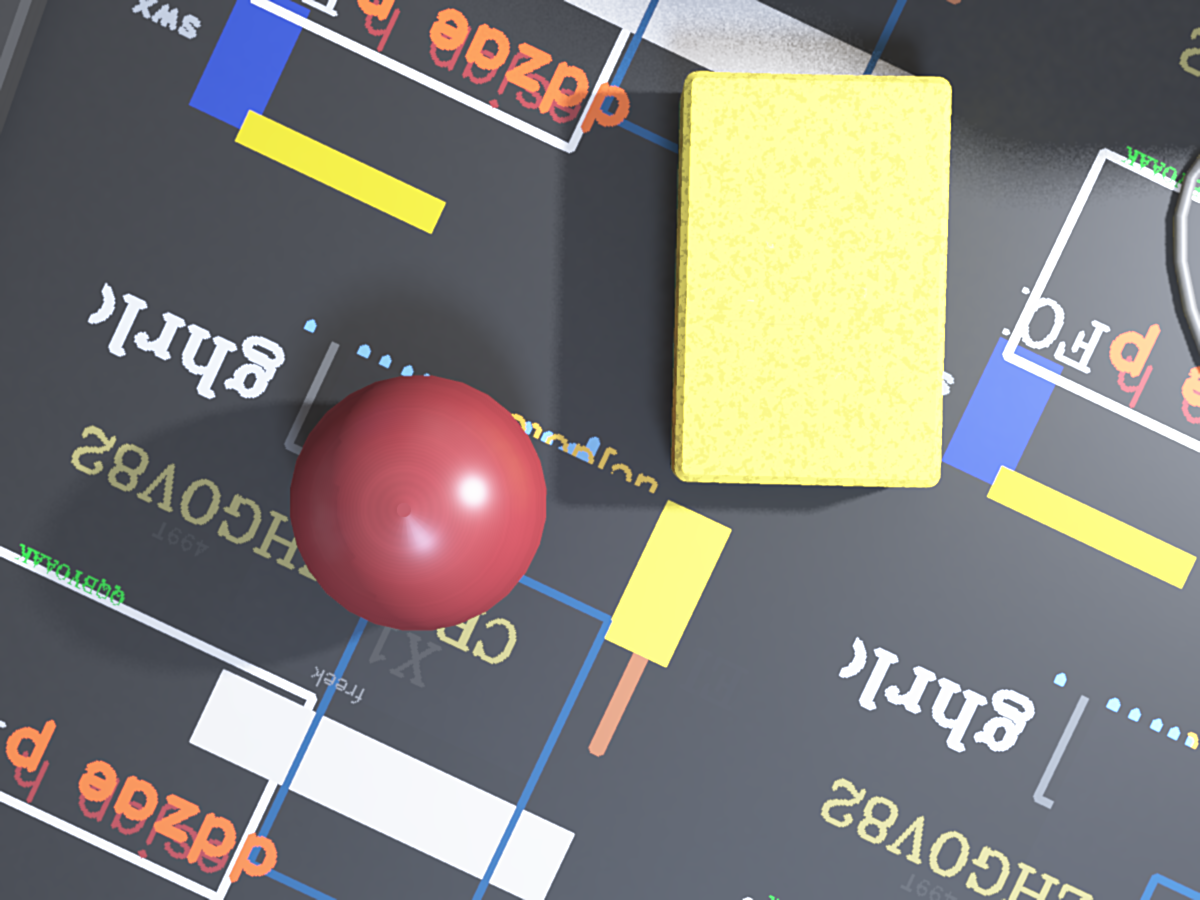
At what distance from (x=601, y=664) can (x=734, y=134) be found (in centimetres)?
15.1

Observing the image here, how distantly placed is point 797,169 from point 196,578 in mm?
201

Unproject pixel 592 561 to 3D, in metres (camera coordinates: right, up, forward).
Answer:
(-0.002, -0.031, 0.460)

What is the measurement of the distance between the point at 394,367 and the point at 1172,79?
9.17 inches

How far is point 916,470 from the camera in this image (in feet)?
1.407

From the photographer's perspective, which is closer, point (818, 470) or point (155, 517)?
point (818, 470)

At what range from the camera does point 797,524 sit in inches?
18.10

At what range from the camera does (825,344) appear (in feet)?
1.405

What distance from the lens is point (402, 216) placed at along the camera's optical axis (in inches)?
18.02

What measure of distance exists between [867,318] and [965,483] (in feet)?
0.207

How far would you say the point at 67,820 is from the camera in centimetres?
46.1

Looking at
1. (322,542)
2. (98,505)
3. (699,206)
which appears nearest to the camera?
(322,542)

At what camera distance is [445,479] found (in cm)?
39.5

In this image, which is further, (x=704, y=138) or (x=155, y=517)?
(x=155, y=517)

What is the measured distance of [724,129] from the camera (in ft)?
1.401

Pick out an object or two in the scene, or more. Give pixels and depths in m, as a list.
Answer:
- sponge (810,279): 0.428 m

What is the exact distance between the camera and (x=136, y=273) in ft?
1.503

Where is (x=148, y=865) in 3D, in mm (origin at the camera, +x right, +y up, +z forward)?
(-128, -118, 462)
